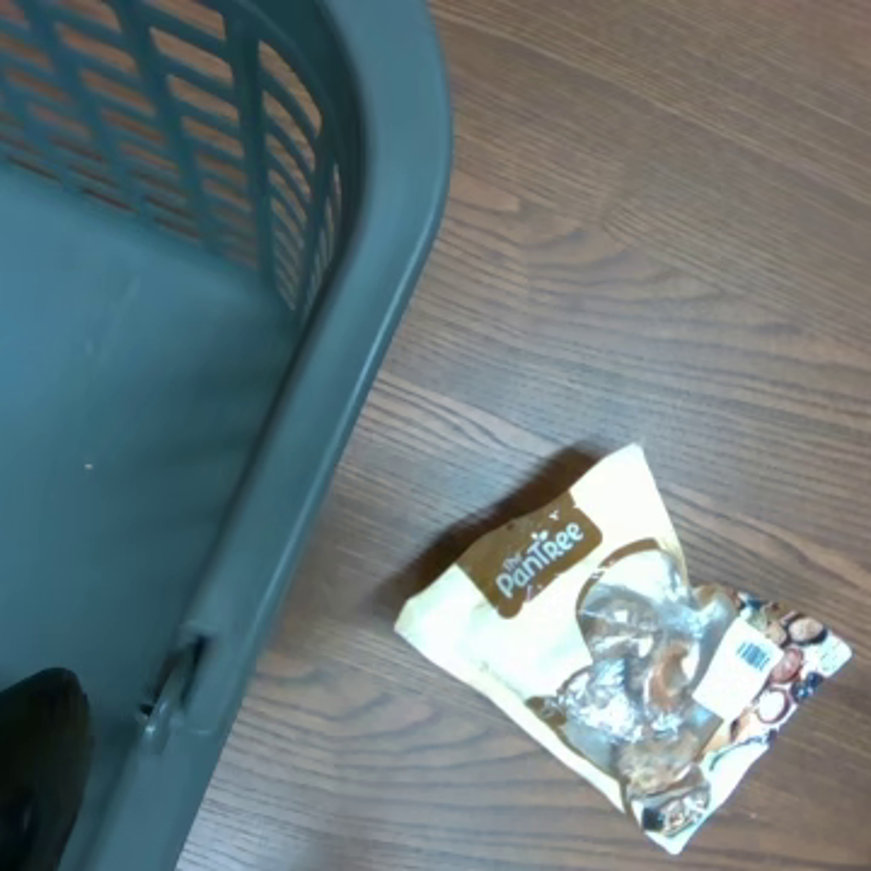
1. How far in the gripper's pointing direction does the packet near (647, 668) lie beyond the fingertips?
9.8 inches
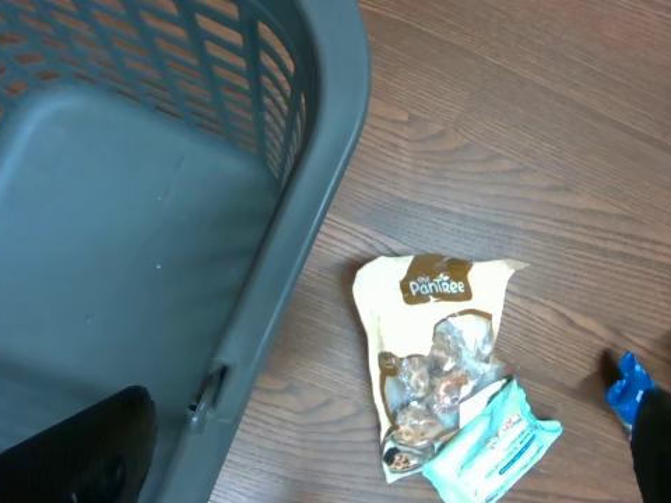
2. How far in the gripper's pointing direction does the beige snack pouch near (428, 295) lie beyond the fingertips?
10.8 inches
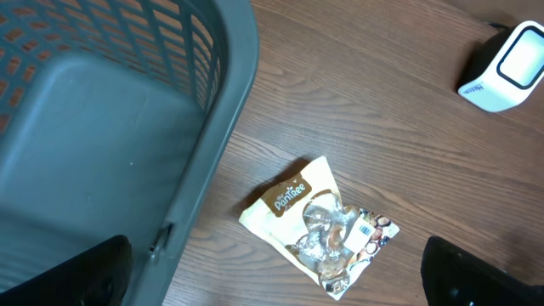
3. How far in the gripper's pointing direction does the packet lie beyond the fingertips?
9.8 inches
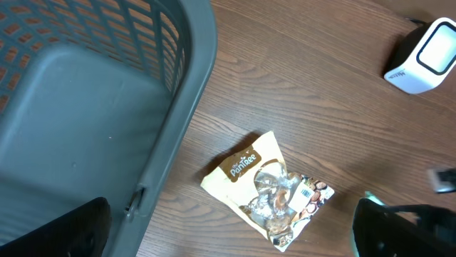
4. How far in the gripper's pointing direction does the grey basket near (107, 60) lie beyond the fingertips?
12.9 inches
